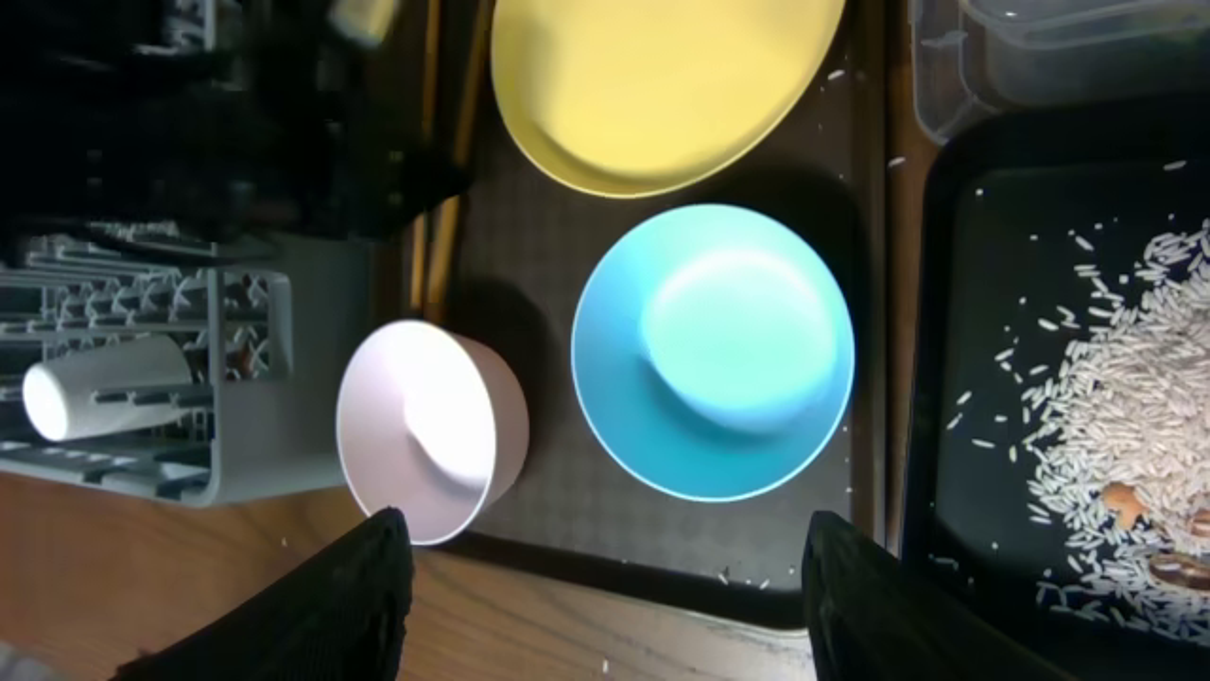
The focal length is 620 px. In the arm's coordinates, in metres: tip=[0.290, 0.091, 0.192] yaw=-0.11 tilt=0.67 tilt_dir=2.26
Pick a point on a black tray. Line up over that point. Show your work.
Black tray: at (984, 226)
Spot straight below the gripper: (810, 436)
Error right in the image ≈ 0.060 m
Error up in the image ≈ 0.082 m
Image right, in the arm's axes = (cos(yaw), sin(yaw)) = (cos(-0.11), sin(-0.11)) = (0.994, -0.110)
Image up, in the arm's axes = (-sin(yaw), cos(yaw)) = (0.110, 0.994)
Move = error right × image right + error up × image up = 0.060 × (0.994, -0.110) + 0.082 × (0.110, 0.994) = (0.069, 0.075) m
Goal = tip + move = (0.290, 0.091) + (0.069, 0.075) = (0.359, 0.166) m
Length of the move = √(0.069² + 0.075²) = 0.102 m
Lined up before the move (within 0.02 m)? 0.102 ≥ 0.02, so no
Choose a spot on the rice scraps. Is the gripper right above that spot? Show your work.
Rice scraps: at (1116, 379)
Spot straight below the gripper: (810, 436)
Error right in the image ≈ 0.100 m
Error up in the image ≈ 0.023 m
Image right, in the arm's axes = (cos(yaw), sin(yaw)) = (cos(-0.11), sin(-0.11)) = (0.994, -0.110)
Image up, in the arm's axes = (-sin(yaw), cos(yaw)) = (0.110, 0.994)
Move = error right × image right + error up × image up = 0.100 × (0.994, -0.110) + 0.023 × (0.110, 0.994) = (0.102, 0.012) m
Goal = tip + move = (0.290, 0.091) + (0.102, 0.012) = (0.392, 0.103) m
Length of the move = √(0.102² + 0.012²) = 0.103 m
Lined up (within 0.02 m)? 0.103 ≥ 0.02, so no
